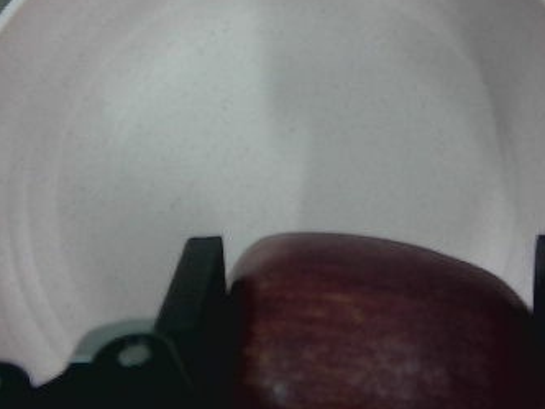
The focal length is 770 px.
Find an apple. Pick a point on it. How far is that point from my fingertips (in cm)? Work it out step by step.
Where the fingertips would meet: pixel (380, 279), depth: about 15.9 cm
Apple: pixel (389, 370), depth: about 13.0 cm
Forward = object depth - fingertip depth = 13.0 - 15.9 = -2.9 cm
Right of the fingertips: about 0.0 cm
Down from the fingertips: about 0.8 cm
Distance = sqrt(forward^2 + right^2 + down^2) = sqrt((-2.9)^2 + 0.0^2 + 0.8^2) = 3.0 cm
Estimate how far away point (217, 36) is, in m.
0.23
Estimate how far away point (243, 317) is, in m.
0.14
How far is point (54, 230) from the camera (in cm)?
23.6
